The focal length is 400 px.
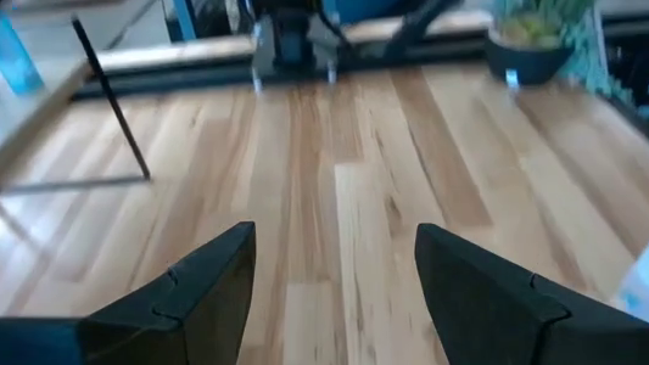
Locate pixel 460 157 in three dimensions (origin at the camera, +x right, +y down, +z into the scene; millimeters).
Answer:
(138, -26, 408)

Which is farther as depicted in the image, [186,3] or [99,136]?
[186,3]

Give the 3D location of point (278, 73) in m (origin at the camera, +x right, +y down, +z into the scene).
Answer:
(-0.065, -0.152, 0.546)

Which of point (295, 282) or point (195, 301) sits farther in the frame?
point (295, 282)

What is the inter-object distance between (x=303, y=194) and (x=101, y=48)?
3320 mm

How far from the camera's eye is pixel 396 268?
31.5 centimetres

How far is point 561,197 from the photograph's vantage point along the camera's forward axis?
354 mm

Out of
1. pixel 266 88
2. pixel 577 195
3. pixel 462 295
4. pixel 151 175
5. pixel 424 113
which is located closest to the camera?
pixel 462 295

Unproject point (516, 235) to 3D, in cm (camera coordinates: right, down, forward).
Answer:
(15.6, 4.3, 32.9)

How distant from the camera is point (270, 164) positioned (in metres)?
0.427

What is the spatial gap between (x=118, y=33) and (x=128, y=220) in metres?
3.451

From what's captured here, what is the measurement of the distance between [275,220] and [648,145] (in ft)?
1.216

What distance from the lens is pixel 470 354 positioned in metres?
0.081

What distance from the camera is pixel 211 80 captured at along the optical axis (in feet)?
1.876

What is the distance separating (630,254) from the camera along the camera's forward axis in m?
0.305

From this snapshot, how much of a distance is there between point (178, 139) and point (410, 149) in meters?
0.280

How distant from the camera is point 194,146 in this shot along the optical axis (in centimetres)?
46.7

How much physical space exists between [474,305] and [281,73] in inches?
19.94

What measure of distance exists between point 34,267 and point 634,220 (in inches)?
20.36

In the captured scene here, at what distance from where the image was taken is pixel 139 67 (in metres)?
0.620

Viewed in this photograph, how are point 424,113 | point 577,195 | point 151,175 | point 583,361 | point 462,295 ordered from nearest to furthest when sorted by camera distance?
point 583,361
point 462,295
point 577,195
point 151,175
point 424,113

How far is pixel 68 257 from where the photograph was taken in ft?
1.149

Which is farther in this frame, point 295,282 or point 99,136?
point 99,136
